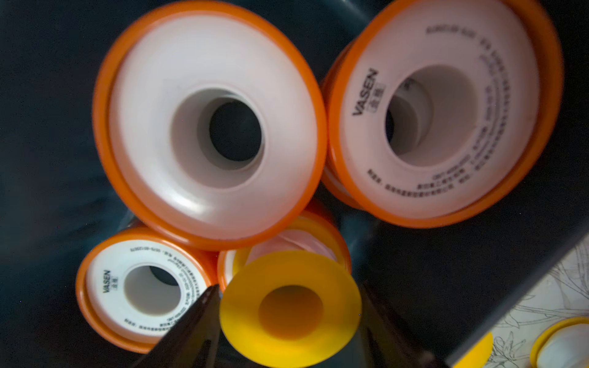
### How far above or below the gripper's pointing line does the tape at (201, 55) sit in the in-hand camera? In cm, please. Format: JSON Count down as positive.
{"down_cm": -9.1}

### How far left or right of the fingertips is the tape at (201, 55)? In cm, please. Format: JSON Count left as positive.
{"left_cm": 2.6}

### If I wanted my jaws lined up with the yellow-flanged spool at (268, 331), how far would I slide sideways? In cm, please. Format: JSON Positive means left.
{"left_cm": 0.8}

